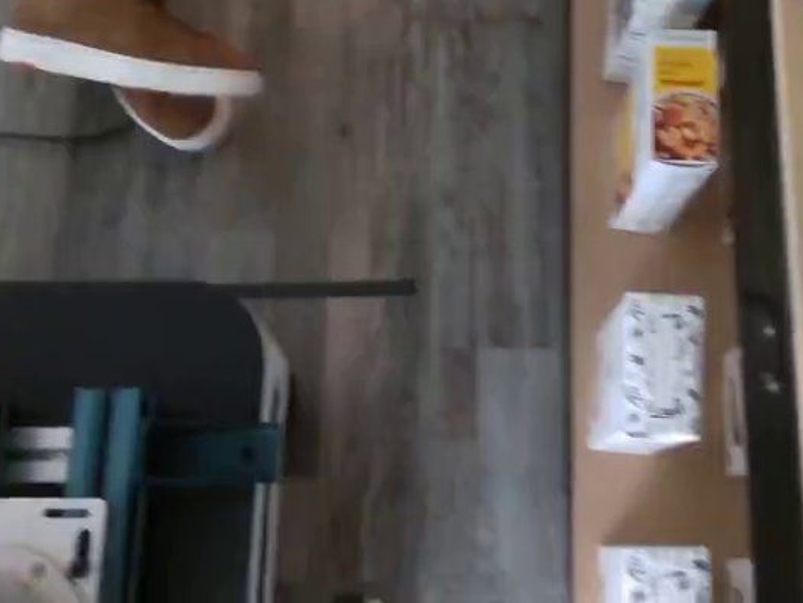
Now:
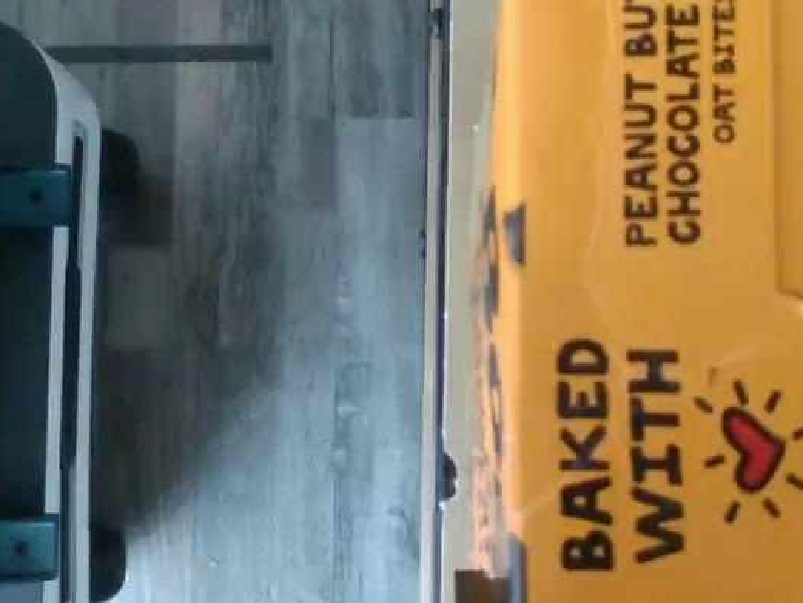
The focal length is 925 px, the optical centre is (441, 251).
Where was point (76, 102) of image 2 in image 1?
[276, 359]
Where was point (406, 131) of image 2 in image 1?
[543, 362]
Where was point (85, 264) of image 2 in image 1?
[271, 513]
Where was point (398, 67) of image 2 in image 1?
[534, 301]
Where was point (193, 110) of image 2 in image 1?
[342, 341]
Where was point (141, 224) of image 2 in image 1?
[290, 452]
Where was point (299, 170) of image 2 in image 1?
[441, 400]
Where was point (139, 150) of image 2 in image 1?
[292, 380]
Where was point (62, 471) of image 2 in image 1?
out of view
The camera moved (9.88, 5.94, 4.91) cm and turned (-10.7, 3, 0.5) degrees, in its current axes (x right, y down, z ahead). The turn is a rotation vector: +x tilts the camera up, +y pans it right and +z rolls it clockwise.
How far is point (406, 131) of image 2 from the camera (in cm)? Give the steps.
Match in image 1: (543, 362)
Lens distortion: small
With the camera's turn undone = (543, 362) rotated by (10.7, -3, -0.5) degrees = (494, 188)
Shift in x = 494 − 406 = 88 px
Pixels from centre = 494 − 441 = 53 px
Depth = (focal length × move right − pixels from centre × move ahead) ÷ shift = (925 × 9.88 − 53 × 4.91) ÷ 88 = (9139 − 260.23) ÷ 88 = 8878.77 ÷ 88 = 100.9 cm
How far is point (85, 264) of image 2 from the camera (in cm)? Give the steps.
Match in image 1: (271, 513)
Lens distortion: small
With the camera's turn undone = (271, 513) rotated by (10.7, -3, -0.5) degrees = (229, 337)
Shift in x = 229 − 85 = 144 px
Pixels from centre = 229 − 441 = -212 px
Depth = (focal length × move right − pixels from centre × move ahead) ÷ shift = (925 × 9.88 − (-212) × 4.91) ÷ 144 = (9139 − (-1040.92)) ÷ 144 = 10179.92 ÷ 144 = 70.7 cm
